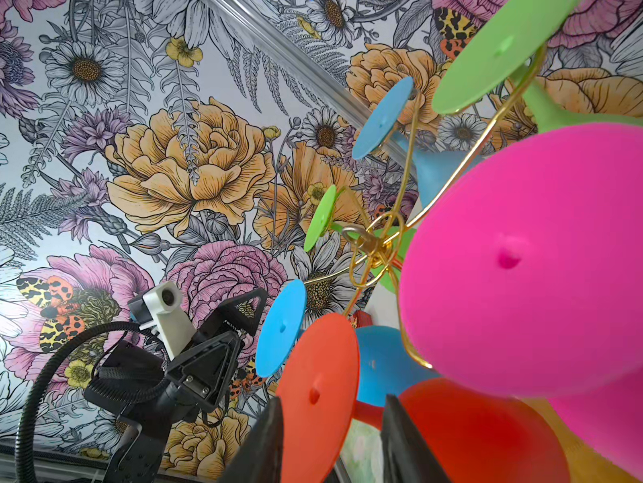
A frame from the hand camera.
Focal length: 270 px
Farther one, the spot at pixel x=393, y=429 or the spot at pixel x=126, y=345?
spot at pixel x=126, y=345
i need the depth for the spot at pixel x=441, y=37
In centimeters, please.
45.0
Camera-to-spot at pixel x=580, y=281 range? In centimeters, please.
5.5
